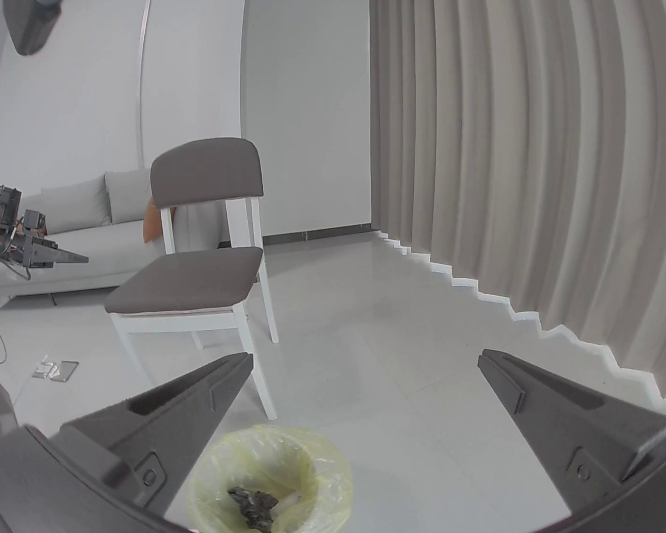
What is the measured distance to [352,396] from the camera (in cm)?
74.5

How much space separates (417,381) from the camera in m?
0.747

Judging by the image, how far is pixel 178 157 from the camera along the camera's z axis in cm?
69.1

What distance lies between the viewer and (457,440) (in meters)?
0.524

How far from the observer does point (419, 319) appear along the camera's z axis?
106.9cm

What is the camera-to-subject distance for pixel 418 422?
608 millimetres

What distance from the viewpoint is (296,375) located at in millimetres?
860

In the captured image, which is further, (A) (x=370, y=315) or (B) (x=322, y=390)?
(A) (x=370, y=315)

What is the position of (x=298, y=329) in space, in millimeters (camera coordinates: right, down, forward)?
(-158, 287, 1118)

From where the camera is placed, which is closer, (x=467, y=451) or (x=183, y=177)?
(x=467, y=451)

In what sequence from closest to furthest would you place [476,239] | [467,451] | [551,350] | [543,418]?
1. [543,418]
2. [467,451]
3. [551,350]
4. [476,239]

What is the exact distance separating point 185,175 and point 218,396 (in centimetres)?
83.6

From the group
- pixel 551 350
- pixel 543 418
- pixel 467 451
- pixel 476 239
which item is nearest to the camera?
pixel 543 418

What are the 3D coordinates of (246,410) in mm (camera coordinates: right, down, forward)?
(-281, 462, 728)

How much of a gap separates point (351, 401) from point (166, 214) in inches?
35.22

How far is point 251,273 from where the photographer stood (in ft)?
2.103

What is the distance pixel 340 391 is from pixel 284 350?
318 mm

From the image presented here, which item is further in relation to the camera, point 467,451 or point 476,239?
point 476,239

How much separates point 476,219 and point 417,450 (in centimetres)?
102.6

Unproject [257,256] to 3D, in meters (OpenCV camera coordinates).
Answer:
(-0.239, -0.029, 0.767)

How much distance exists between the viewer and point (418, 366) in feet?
2.663

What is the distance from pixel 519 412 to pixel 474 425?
27.46 inches

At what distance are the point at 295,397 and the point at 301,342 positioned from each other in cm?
28.8
